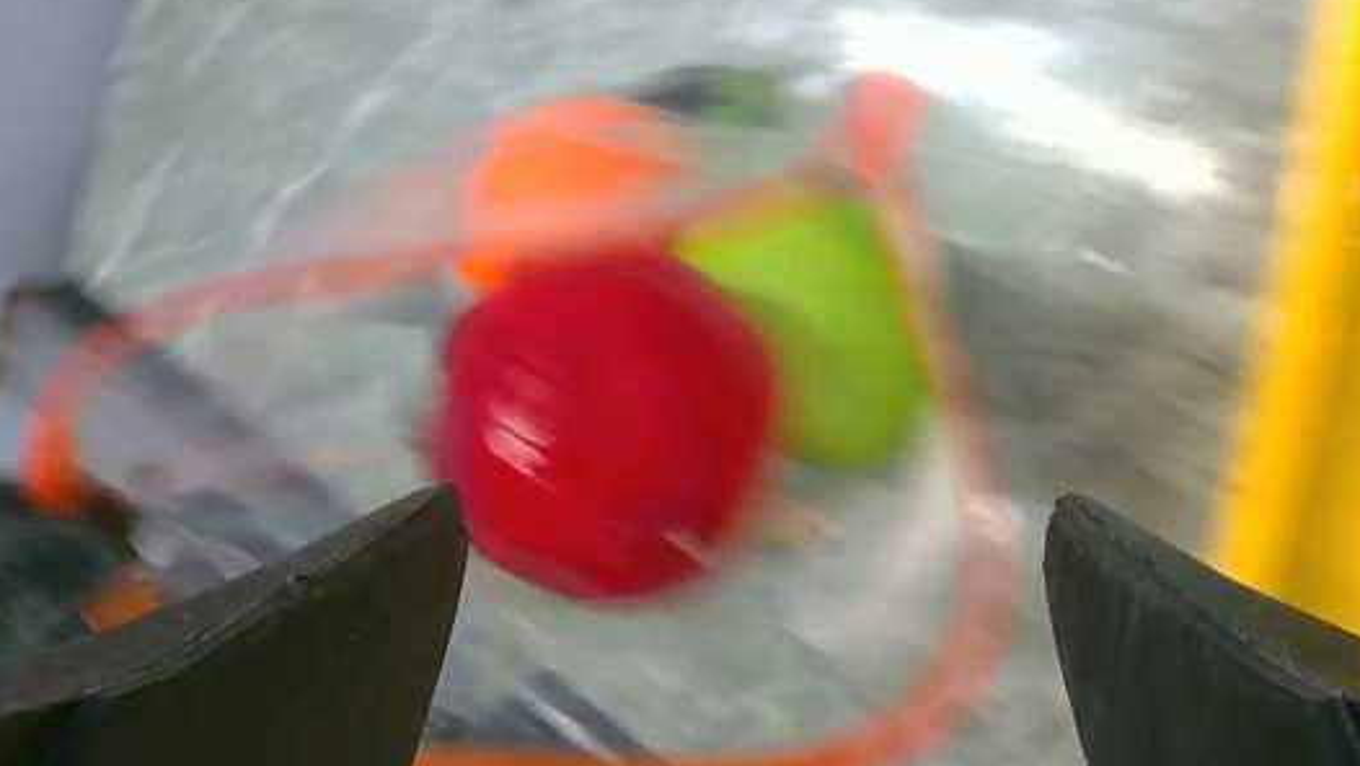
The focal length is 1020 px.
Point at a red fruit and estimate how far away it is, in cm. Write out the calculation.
Pixel: (603, 420)
Edge pixels: (603, 257), (603, 599)
Size in pixels = 599 − 257 = 342 px
Actual size ≈ 6.5 cm
Depth = focal length × actual size / size in pixels = 1020 × 6.5 / 342 = 19.4 cm
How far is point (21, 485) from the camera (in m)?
0.147
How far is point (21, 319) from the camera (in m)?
0.589
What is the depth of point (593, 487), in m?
0.184
